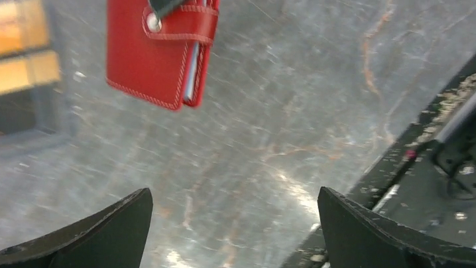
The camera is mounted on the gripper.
Moving the card holder at <158, 49> over to the gold card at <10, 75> requires a horizontal shift in the frame to the left.
toward the card holder at <158, 49>, the camera-relative depth direction for the gold card: closer
